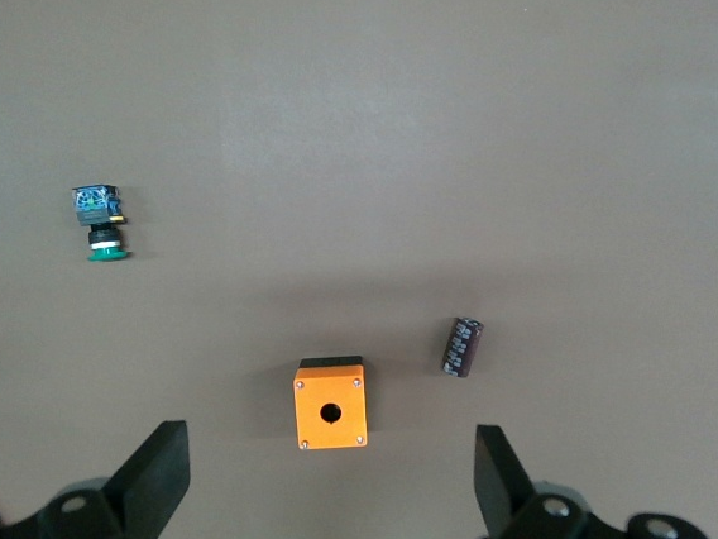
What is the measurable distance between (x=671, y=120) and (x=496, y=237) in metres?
0.23

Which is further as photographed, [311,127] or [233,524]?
[233,524]

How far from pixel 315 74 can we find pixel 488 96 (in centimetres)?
18.7

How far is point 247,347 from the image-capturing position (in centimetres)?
56.4

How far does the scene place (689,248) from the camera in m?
0.55

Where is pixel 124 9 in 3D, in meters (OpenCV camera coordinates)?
(-0.242, -0.269, 0.500)

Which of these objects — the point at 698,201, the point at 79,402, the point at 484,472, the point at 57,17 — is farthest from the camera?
the point at 79,402

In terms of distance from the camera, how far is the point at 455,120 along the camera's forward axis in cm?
52.2

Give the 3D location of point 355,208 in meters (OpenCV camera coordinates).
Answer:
(-0.003, -0.068, 0.537)

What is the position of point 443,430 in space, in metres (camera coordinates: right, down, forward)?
(0.100, 0.192, 0.584)

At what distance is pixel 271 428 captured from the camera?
58.1 centimetres

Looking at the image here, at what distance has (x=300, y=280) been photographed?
0.55 meters

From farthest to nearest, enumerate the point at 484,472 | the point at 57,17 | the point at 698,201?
the point at 698,201, the point at 57,17, the point at 484,472

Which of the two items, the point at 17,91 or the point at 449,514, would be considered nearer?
the point at 17,91

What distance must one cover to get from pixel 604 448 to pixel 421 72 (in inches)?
19.36

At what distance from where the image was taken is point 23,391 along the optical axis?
57.1cm

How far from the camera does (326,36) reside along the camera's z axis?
506mm

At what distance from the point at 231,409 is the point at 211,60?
389mm

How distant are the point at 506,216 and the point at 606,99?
0.543ft

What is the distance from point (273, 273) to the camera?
550mm

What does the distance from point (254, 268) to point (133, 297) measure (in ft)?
0.46

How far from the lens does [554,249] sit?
0.55m

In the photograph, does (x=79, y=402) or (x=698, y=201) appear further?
(x=79, y=402)
